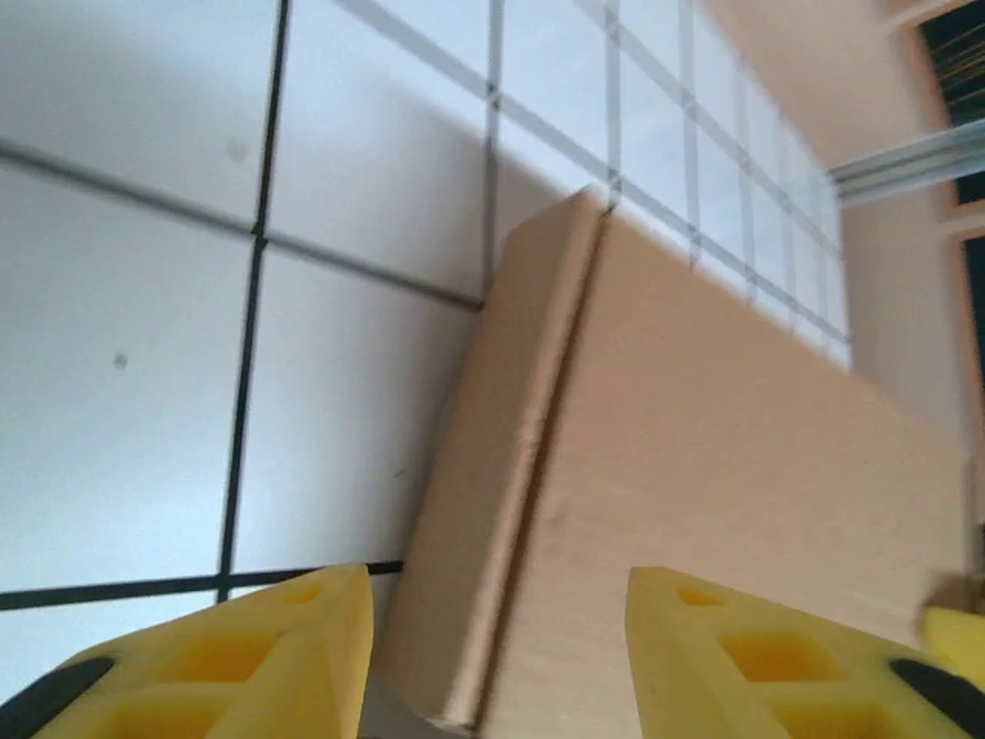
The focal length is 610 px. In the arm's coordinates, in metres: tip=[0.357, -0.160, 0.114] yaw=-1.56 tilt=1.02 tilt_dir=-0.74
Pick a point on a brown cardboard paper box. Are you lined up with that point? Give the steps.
Brown cardboard paper box: pixel (641, 422)
Where the gripper would land, going straight down: (208, 553)
Error right in the image ≈ 0.103 m
Error up in the image ≈ 0.039 m
Image right, in the arm's axes = (cos(yaw), sin(yaw)) = (cos(-1.56), sin(-1.56)) = (0.011, -1.000)
Image up, in the arm's axes = (-sin(yaw), cos(yaw)) = (1.000, 0.011)
Move = error right × image right + error up × image up = 0.103 × (0.011, -1.000) + 0.039 × (1.000, 0.011) = (0.040, -0.103) m
Target = tip + move = (0.357, -0.160) + (0.040, -0.103) = (0.397, -0.263) m
Distance to move = √(0.040² + (-0.103)²) = 0.110 m
Lined up (within 0.02 m)? 0.110 ≥ 0.02, so no
